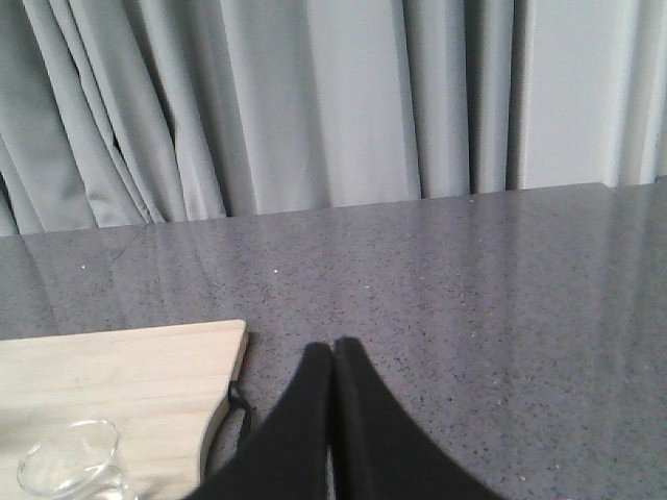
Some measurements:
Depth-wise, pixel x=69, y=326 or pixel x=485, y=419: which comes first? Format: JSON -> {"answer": "pixel x=485, y=419"}
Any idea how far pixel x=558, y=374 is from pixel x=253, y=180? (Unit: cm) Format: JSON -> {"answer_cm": 49.6}
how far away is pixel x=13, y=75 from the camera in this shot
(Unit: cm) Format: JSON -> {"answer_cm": 69.7}
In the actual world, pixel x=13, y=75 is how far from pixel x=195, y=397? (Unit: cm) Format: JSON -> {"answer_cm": 57.0}
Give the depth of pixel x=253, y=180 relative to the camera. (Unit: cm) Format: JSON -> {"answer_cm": 74.6}
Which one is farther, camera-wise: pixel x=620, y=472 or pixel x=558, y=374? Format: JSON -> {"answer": "pixel x=558, y=374"}
